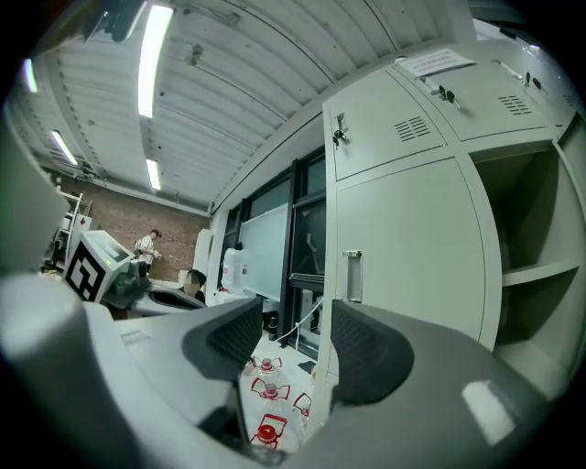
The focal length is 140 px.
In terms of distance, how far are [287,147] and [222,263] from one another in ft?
10.104

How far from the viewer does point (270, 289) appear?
1679 millimetres

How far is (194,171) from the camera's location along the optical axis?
2416 millimetres

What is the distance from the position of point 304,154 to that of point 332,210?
65.59 inches

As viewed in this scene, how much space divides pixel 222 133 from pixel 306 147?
1.231 m

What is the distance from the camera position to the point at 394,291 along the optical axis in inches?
7.45

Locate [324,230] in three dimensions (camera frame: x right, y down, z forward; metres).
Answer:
(0.296, -0.017, 1.398)

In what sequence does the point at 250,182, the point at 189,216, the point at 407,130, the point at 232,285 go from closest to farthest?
the point at 407,130 → the point at 232,285 → the point at 250,182 → the point at 189,216

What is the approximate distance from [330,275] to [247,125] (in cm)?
208.2

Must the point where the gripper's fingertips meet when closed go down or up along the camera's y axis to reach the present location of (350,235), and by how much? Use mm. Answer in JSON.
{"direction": "up", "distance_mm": 45}

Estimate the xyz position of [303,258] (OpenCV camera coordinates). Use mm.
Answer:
(86, 293, 1496)

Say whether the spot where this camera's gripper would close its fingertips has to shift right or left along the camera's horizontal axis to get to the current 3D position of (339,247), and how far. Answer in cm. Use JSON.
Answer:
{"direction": "right", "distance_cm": 10.0}

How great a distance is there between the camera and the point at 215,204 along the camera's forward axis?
3.766m

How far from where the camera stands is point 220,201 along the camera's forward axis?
3.388 metres

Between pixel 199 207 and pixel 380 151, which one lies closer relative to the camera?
pixel 380 151

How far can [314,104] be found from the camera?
1170mm

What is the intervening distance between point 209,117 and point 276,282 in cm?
231.1

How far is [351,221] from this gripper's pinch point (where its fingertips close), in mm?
226

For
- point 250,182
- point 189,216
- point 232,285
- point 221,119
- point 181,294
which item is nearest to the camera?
point 181,294

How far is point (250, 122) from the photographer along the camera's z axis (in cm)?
147.1

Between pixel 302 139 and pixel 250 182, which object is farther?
pixel 250 182

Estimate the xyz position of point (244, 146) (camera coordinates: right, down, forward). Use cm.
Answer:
(-80.2, -133.6, 187.6)

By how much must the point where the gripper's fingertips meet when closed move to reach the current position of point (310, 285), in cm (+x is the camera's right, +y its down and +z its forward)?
(14.0, 41.6, 106.2)

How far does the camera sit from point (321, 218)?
140.2 centimetres

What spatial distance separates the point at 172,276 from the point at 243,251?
3.615m

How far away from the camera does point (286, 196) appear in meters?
1.999

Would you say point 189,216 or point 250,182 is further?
point 189,216
